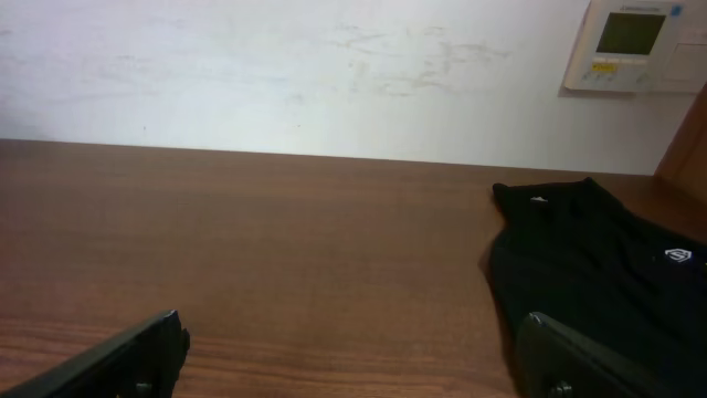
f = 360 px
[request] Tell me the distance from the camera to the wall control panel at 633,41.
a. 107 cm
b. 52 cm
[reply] b
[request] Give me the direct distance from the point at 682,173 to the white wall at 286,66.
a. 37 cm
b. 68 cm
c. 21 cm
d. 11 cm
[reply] b
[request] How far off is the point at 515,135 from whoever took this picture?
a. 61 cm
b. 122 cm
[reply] a
